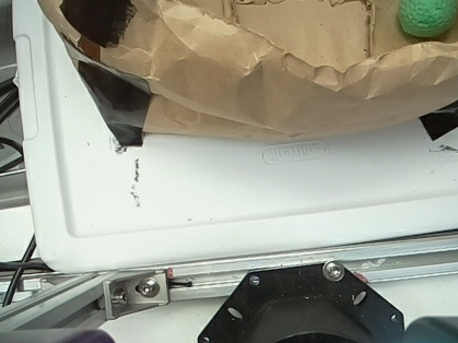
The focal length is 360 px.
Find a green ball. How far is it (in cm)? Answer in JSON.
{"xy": [427, 12], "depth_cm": 23.6}
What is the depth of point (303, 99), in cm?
16.1
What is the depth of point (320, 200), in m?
0.28
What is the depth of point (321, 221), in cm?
27.9
